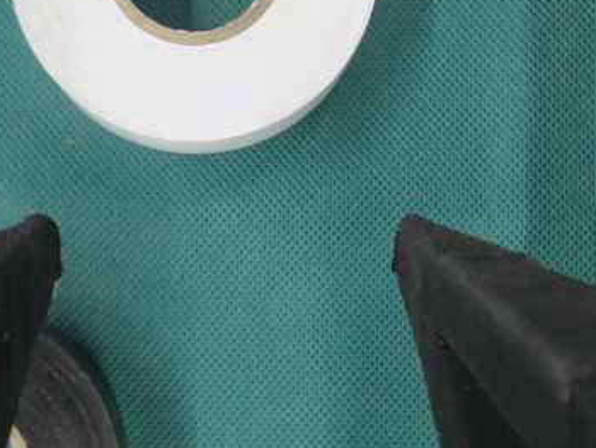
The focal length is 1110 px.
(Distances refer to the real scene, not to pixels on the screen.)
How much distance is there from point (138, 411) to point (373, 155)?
74 mm

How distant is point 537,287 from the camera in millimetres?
119

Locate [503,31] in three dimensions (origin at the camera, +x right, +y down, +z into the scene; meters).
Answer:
(0.045, -0.042, 0.244)

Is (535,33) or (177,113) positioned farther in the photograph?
(535,33)

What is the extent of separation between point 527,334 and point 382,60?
143mm

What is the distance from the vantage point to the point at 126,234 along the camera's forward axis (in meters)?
0.24

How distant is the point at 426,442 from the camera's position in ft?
0.77

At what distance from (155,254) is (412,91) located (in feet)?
0.22

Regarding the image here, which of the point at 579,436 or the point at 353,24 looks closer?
the point at 579,436

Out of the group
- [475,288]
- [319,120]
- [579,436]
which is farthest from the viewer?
[319,120]

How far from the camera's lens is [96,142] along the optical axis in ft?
0.78

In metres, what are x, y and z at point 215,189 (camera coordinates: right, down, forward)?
(-0.018, -0.007, 0.238)

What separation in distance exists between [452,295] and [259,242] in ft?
0.36

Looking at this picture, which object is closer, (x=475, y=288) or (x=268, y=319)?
(x=475, y=288)

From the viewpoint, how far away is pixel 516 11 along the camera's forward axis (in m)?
0.24

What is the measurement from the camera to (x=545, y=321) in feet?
0.35

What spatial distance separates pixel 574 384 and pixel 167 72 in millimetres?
141

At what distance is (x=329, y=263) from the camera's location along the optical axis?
0.24m

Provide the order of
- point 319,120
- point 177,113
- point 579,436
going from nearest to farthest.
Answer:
point 579,436, point 177,113, point 319,120

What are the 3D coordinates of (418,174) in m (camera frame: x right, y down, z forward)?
(0.026, -0.011, 0.241)

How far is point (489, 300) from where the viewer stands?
11.8cm

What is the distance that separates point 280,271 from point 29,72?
0.07m

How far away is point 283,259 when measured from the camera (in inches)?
9.34
